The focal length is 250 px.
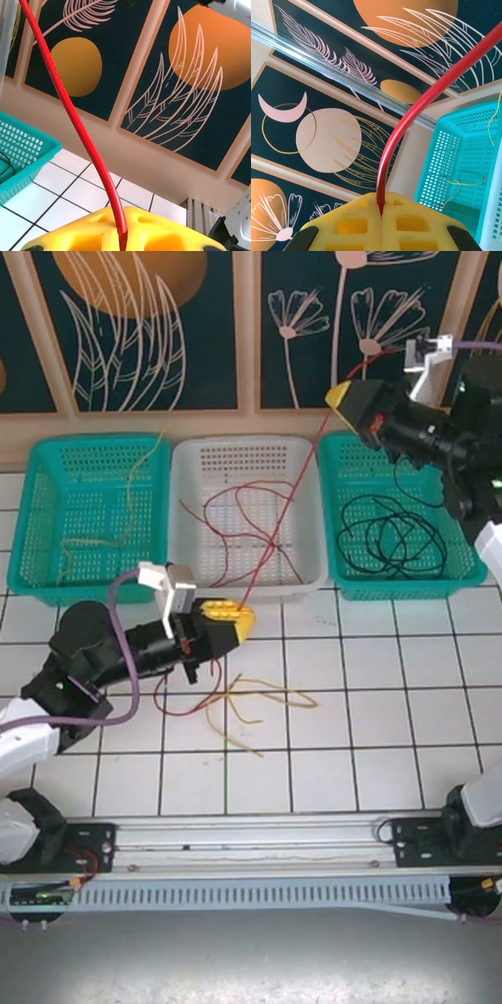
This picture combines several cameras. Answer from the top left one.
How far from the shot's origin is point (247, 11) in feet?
0.891

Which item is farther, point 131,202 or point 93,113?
point 93,113

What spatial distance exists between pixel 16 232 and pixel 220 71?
595 millimetres

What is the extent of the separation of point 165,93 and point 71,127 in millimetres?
317

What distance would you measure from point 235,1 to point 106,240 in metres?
0.285

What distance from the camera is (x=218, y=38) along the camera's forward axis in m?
0.629

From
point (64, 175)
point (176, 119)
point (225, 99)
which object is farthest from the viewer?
point (176, 119)

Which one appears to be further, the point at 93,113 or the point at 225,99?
the point at 93,113

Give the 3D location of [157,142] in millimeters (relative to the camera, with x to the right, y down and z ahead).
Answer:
(96, 52, 737)

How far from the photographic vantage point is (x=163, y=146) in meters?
0.735

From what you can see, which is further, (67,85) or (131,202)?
(67,85)

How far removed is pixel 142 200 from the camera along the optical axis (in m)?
0.646

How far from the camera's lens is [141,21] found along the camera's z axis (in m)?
0.663

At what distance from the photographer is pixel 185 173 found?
0.738 metres

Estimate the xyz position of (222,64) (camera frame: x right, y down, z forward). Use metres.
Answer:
(0.248, -0.156, 0.643)

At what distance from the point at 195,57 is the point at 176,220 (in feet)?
1.389

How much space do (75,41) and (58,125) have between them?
269 millimetres

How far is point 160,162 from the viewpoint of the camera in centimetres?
74.8

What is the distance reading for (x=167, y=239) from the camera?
0.071 m

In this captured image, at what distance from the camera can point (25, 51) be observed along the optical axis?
76.6 cm

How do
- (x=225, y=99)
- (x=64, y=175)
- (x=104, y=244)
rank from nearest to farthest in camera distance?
(x=104, y=244) → (x=64, y=175) → (x=225, y=99)

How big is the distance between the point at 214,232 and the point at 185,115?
0.346m

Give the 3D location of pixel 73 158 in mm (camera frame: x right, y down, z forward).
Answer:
(-149, 95, 702)
